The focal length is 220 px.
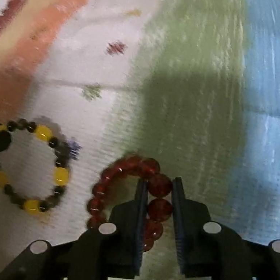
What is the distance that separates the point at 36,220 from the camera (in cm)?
16.2

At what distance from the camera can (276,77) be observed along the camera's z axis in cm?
16.8

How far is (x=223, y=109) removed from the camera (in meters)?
0.168

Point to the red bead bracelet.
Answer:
[110,177]

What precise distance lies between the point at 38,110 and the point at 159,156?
132mm

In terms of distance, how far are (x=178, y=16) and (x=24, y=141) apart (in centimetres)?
21.1

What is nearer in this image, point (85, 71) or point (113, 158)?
point (113, 158)

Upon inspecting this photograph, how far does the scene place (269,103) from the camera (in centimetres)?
16.0

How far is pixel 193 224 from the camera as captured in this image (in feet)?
0.272

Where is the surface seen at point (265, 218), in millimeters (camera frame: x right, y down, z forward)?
(85, 55, 129)

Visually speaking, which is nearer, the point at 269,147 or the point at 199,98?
the point at 269,147

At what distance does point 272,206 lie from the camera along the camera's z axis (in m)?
0.131

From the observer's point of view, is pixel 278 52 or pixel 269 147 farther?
pixel 278 52

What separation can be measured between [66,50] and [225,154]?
0.205m

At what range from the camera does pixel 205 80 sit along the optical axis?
0.598 feet

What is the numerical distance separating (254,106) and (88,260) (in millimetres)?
161

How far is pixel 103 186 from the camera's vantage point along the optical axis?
15.3 cm

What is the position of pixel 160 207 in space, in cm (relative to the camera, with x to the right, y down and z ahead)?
(1.0, 3.6, 11.3)
